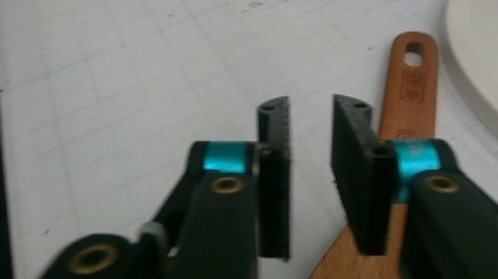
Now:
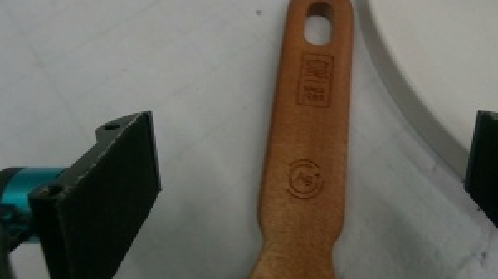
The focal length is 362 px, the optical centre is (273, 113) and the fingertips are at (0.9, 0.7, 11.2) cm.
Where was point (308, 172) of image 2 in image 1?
[409, 136]
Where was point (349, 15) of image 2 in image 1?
[435, 51]
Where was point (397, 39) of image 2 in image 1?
[470, 65]
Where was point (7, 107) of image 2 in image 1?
[209, 91]
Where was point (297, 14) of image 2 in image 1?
[399, 48]
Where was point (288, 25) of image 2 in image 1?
[392, 54]
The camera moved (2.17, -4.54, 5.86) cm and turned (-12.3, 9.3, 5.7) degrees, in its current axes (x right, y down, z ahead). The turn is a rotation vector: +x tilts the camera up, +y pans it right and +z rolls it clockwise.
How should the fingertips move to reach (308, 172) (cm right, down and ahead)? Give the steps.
Same point in image 1: (409, 136)
Lens distortion: small
Without the rotation = (409, 136) rotated by (12.3, -9.3, -5.7) degrees = (344, 48)
Disparity in y = 48 - 172 = -124 px
Pixels from centre = 48 - 113 = -65 px
Depth = (focal length * move down - pixels from centre * move ahead) / disparity = (362 * (-4.54) - (-65) * 5.86) / (-124) = (-1643.48 - (-380.9)) / (-124) = -1262.58 / (-124) = 10.2 cm
Right of the camera = (x - centre x) * depth / focal length = (308 - 273) * 10.2 / 362 = 1.0 cm
Down from the camera = (y - centre y) * depth / focal length = (172 - 113) * 10.2 / 362 = 1.7 cm
Offset = (right, down, depth) - fingertips = (1.0, 1.7, 10.2) - (0.9, 0.7, 11.2) = (0.1, 1.0, -1.0) cm
If I closed now, would that point be between the fingertips? yes
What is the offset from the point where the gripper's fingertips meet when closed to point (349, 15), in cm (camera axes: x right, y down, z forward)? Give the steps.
Same point in image 1: (435, 51)
Lens distortion: small
Without the rotation = (435, 51) rotated by (12.3, -9.3, -5.7) degrees = (366, -41)
Disparity in y = -41 - 15 = -56 px
Pixels from centre = -41 - 113 = -154 px
Depth = (focal length * move down - pixels from centre * move ahead) / disparity = (362 * (-4.54) - (-154) * 5.86) / (-56) = (-1643.48 - (-902.44)) / (-56) = -741.04 / (-56) = 13.2 cm
Right of the camera = (x - centre x) * depth / focal length = (349 - 273) * 13.2 / 362 = 2.8 cm
Down from the camera = (y - centre y) * depth / focal length = (15 - 113) * 13.2 / 362 = -3.6 cm
Offset = (right, down, depth) - fingertips = (2.8, -3.6, 13.2) - (0.9, 0.7, 11.2) = (1.9, -4.3, 2.0) cm
If I closed now, would that point be between the fingertips? no
